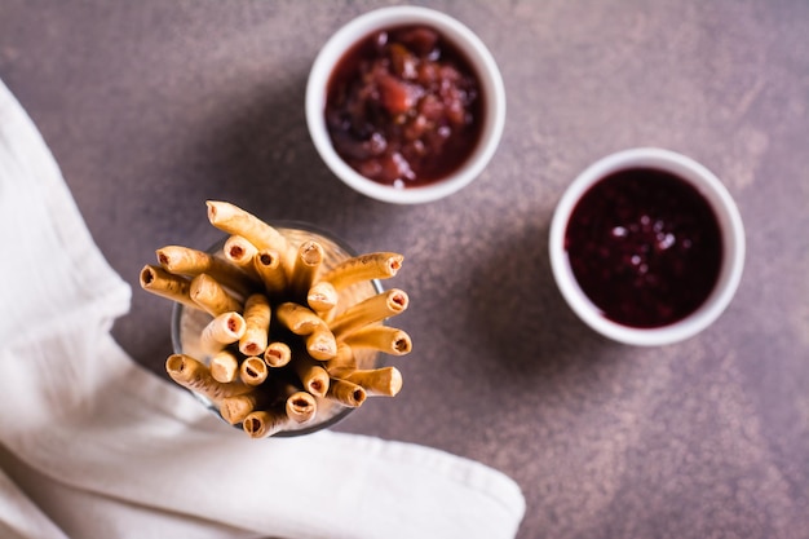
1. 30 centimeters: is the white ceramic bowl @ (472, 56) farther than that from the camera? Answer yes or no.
yes
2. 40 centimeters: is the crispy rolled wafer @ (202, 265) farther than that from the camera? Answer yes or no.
yes
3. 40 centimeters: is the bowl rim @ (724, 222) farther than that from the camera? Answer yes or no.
yes
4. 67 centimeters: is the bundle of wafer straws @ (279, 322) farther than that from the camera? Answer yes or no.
no
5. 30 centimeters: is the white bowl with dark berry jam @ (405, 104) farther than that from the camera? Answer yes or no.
yes
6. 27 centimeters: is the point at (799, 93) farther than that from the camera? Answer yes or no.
yes
